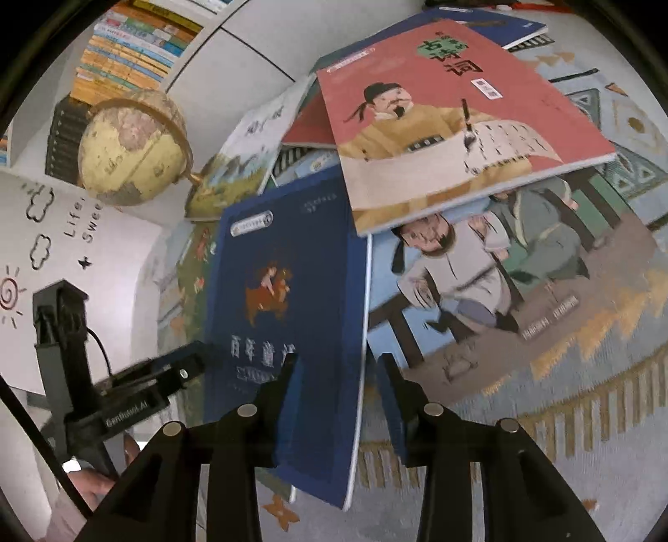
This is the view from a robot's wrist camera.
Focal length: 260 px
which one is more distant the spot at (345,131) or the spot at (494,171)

spot at (345,131)

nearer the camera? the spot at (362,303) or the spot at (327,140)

spot at (362,303)

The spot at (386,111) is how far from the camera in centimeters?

13.2

